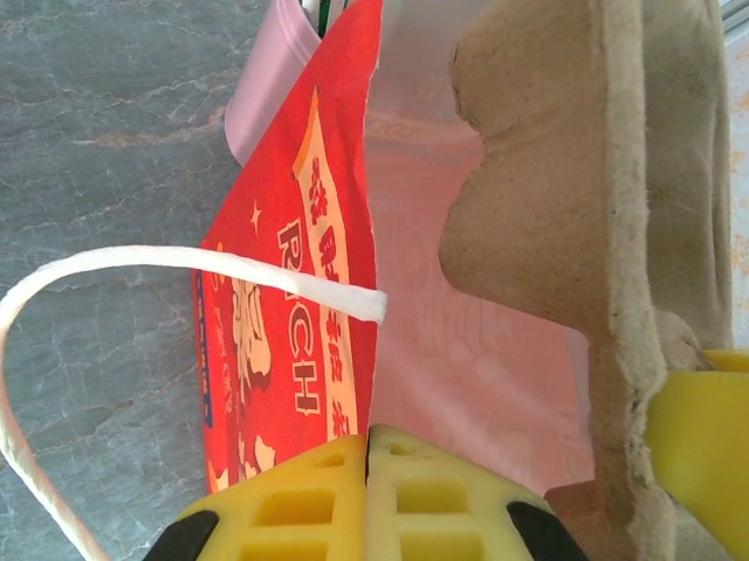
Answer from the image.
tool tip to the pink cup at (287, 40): 22.7 cm
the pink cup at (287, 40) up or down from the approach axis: Up
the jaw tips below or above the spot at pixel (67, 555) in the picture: Above
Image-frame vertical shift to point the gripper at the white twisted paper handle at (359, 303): Up
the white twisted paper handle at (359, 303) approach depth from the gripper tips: 1.1 cm
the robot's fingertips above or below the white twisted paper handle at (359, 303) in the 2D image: Below
